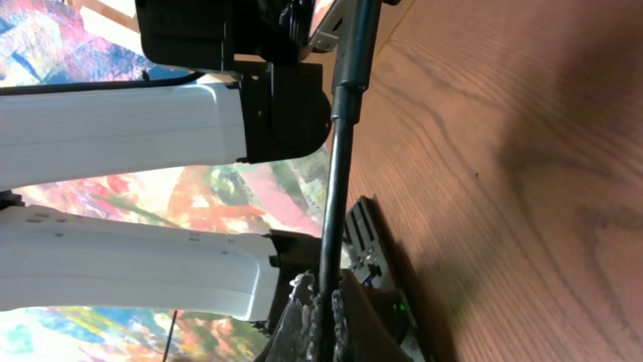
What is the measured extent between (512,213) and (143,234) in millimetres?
305

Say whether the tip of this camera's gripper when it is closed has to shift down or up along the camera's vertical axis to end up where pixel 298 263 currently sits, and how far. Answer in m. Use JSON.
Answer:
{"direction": "down", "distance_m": 0.035}

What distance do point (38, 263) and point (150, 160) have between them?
9.1 cm

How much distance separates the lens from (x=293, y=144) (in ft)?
0.74

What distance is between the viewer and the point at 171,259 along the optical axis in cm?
22.9

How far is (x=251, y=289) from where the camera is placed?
0.818 ft

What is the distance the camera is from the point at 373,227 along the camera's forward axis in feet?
1.44

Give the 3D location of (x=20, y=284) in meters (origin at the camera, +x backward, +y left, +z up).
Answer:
(-0.198, 0.183, -0.064)

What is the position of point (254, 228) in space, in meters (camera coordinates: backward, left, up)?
(-0.954, 0.186, -0.145)

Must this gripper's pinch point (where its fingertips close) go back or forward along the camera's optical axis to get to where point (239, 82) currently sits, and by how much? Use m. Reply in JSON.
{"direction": "forward", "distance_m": 0.116}

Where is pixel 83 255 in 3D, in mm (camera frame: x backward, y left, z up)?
(-208, 151, -49)

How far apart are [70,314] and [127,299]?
1136 mm

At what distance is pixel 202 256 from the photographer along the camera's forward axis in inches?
9.38

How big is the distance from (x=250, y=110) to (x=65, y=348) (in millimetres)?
1383

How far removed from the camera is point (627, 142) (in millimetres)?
235

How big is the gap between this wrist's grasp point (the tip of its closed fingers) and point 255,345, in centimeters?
136.5

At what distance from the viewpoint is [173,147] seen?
0.21 m

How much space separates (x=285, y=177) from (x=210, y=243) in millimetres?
656

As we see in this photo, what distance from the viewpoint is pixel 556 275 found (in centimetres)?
24.0

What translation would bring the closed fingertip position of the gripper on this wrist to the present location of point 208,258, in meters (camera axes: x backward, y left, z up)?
(-0.145, 0.081, -0.024)

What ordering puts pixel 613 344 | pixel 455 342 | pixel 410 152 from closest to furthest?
pixel 613 344 < pixel 455 342 < pixel 410 152

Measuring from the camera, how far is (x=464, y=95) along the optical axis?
0.42 metres

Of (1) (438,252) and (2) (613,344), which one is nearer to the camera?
(2) (613,344)

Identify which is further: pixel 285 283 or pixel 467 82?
pixel 467 82

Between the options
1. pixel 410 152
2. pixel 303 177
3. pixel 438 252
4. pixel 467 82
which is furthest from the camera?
pixel 303 177

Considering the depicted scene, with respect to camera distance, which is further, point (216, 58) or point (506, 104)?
point (506, 104)

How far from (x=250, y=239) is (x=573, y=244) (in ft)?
0.82
